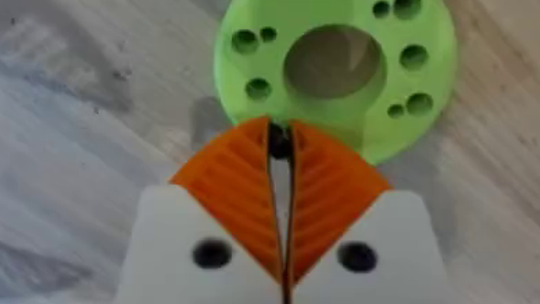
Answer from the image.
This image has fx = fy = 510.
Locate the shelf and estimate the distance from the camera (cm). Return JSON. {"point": null, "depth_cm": null}
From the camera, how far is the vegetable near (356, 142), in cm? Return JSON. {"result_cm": null}
